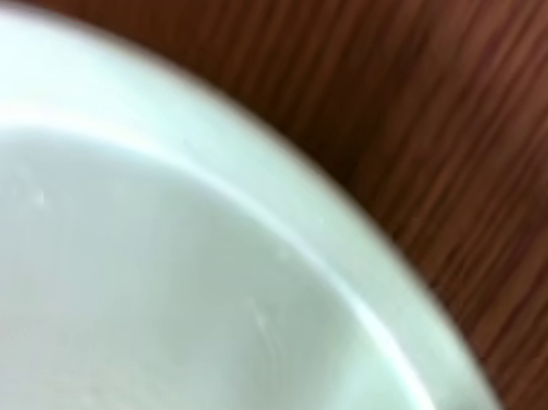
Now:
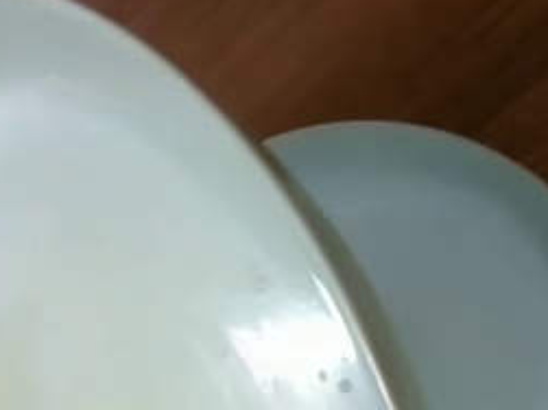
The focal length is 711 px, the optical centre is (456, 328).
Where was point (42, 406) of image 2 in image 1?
out of view
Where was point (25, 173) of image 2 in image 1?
out of view
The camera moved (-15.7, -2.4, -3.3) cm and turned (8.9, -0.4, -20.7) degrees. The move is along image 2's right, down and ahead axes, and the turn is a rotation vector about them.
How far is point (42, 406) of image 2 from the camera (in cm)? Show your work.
Same point in image 1: out of view, so can't triangulate
Estimated depth ≈ 14.2 cm
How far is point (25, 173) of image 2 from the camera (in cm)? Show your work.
Same point in image 1: out of view, so can't triangulate
Estimated depth ≈ 13.2 cm
